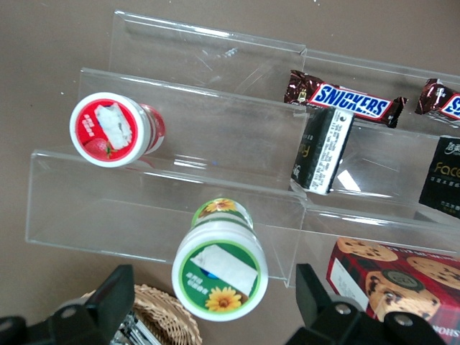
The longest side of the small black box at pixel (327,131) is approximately 2.9 inches.
